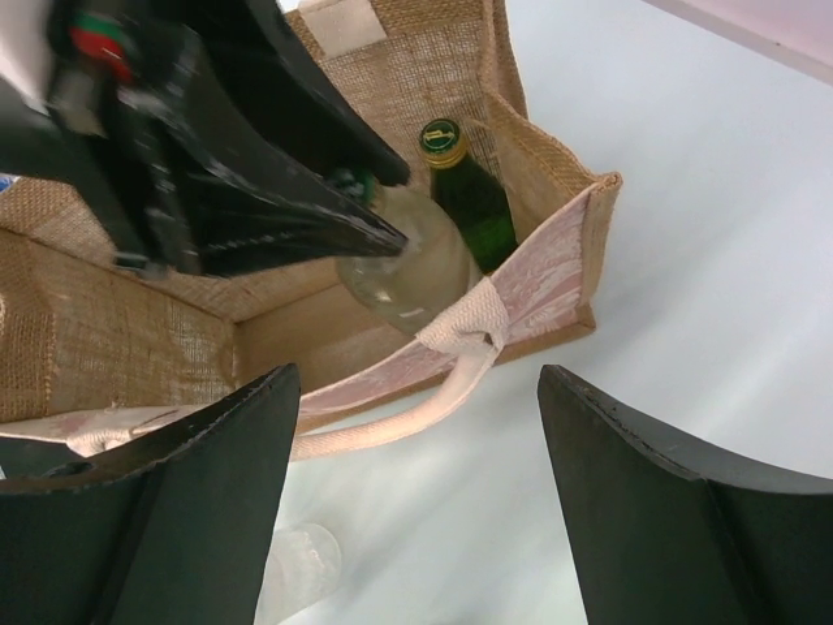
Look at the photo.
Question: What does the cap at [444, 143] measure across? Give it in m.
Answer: About 0.027 m, judging by the image.

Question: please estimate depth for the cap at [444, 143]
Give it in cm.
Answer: 30.1 cm from the camera.

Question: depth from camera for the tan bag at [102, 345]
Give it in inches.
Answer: Somewhere near 12.5 in.

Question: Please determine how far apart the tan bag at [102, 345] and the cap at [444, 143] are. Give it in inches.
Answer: Estimated: 9.7 in.

